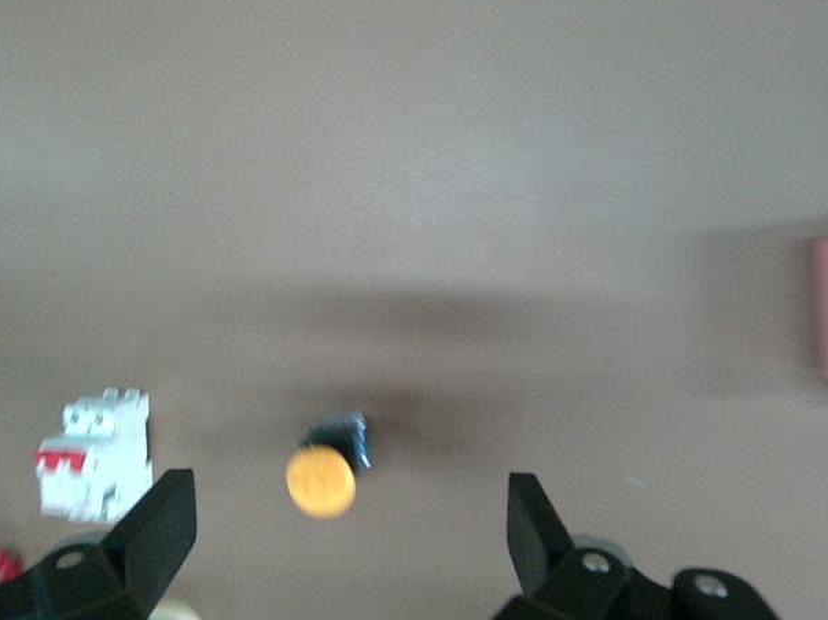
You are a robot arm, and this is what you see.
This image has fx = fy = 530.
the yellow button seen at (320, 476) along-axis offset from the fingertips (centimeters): 13.4
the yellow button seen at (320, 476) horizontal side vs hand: left
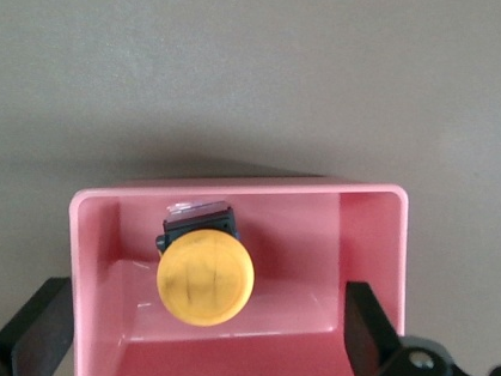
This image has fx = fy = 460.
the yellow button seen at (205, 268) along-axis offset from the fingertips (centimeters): 2.0
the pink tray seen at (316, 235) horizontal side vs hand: right
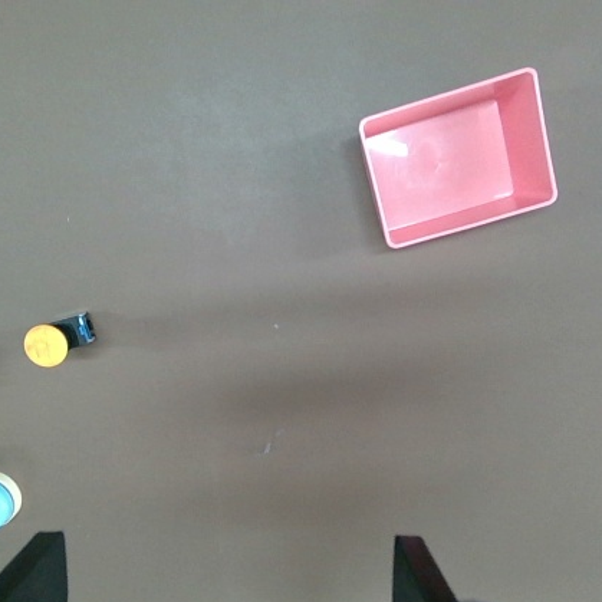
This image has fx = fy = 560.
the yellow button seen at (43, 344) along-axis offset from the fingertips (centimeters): 33.9
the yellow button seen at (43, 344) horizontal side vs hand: left
